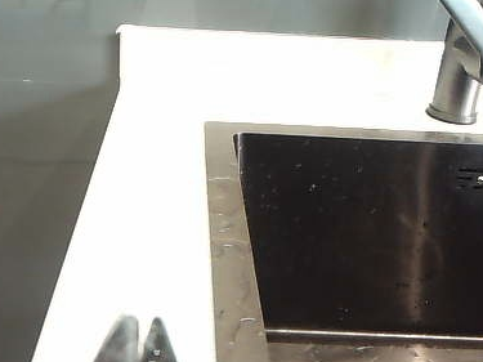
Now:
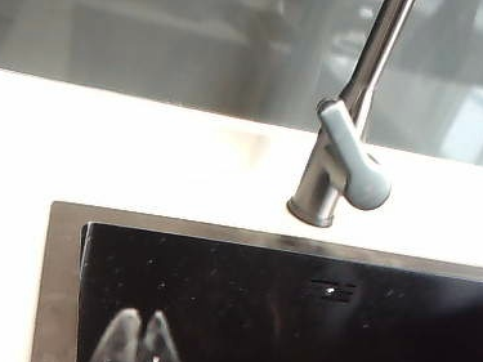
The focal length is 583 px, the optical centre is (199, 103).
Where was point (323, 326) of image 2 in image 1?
[481, 216]
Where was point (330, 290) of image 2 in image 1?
[482, 178]
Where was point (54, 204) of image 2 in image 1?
[206, 124]
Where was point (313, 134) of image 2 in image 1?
[441, 42]
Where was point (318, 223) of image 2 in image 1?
[462, 121]
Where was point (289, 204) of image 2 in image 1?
[428, 110]
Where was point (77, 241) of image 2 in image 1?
[232, 151]
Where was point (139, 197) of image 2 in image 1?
[280, 116]
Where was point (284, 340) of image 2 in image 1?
[442, 234]
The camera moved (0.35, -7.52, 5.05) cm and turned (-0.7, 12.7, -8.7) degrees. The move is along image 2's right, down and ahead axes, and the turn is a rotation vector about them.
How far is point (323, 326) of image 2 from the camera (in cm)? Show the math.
In image 1: (481, 216)
Lens distortion: small
Corrected for the turn = (481, 216) rotated by (0.7, -12.7, 8.7) degrees = (317, 230)
Shift in y = 230 - 326 = -96 px
Pixels from centre = 230 - 103 = 127 px
Depth = (focal length * move down - pixels from centre * move ahead) / shift = (583 * (-7.52) - 127 * 5.05) / (-96) = (-4384.16 - 641.35) / (-96) = -5025.51 / (-96) = 52.3 cm
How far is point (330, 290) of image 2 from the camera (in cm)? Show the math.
In image 1: (482, 178)
Lens distortion: small
Corrected for the turn = (482, 178) rotated by (0.7, -12.7, 8.7) degrees = (323, 195)
Shift in y = 195 - 290 = -95 px
Pixels from centre = 195 - 103 = 92 px
Depth = (focal length * move down - pixels from centre * move ahead) / shift = (583 * (-7.52) - 92 * 5.05) / (-95) = (-4384.16 - 464.6) / (-95) = -4848.76 / (-95) = 51.0 cm
